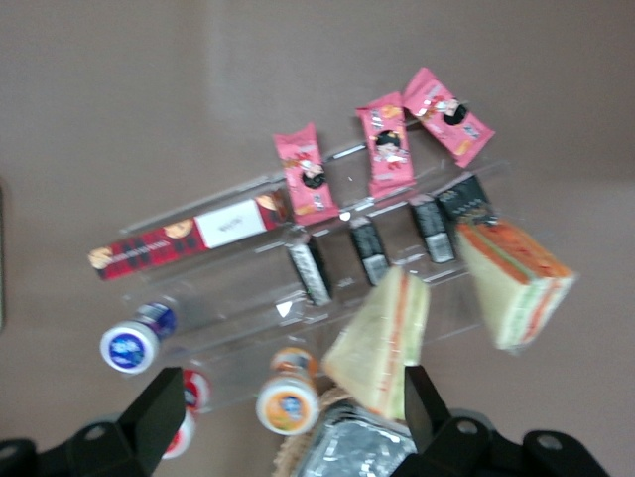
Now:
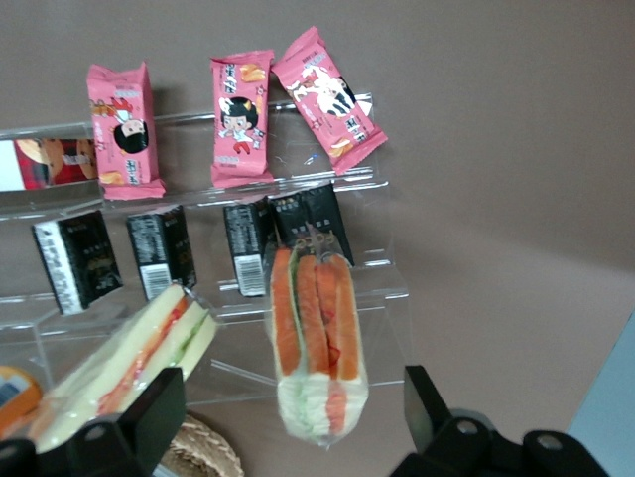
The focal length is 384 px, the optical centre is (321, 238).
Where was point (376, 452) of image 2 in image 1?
[526, 376]
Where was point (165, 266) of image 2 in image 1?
[380, 256]
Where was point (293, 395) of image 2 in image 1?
[524, 300]
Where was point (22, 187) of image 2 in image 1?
[263, 229]
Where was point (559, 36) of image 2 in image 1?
[601, 19]
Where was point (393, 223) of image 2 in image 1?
[502, 193]
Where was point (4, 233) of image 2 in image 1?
[217, 271]
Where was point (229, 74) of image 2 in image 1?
[374, 116]
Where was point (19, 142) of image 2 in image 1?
[257, 199]
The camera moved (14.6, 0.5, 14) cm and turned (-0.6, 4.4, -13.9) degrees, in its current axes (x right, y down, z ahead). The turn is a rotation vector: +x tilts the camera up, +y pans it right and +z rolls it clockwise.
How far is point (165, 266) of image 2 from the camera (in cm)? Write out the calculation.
Same point in image 1: (380, 256)
Lens distortion: small
Corrected for the turn = (380, 256) rotated by (0.6, -4.4, 13.9) degrees = (345, 262)
Shift in x = 345 − 165 = 180 px
Pixels from centre = 345 − 321 = 24 px
Depth = (focal length × move right − pixels from centre × move ahead) ÷ shift = (384 × 14.6 − 24 × 14) ÷ 180 = (5606.4 − 336) ÷ 180 = 5270.4 ÷ 180 = 29.3 cm
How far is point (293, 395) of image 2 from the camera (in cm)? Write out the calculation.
Same point in image 1: (524, 300)
Lens distortion: small
Corrected for the turn = (524, 300) rotated by (0.6, -4.4, 13.9) degrees = (468, 336)
Shift in x = 468 − 293 = 175 px
Pixels from centre = 468 − 321 = 147 px
Depth = (focal length × move right − pixels from centre × move ahead) ÷ shift = (384 × 14.6 − 147 × 14) ÷ 175 = (5606.4 − 2058) ÷ 175 = 3548.4 ÷ 175 = 20.3 cm
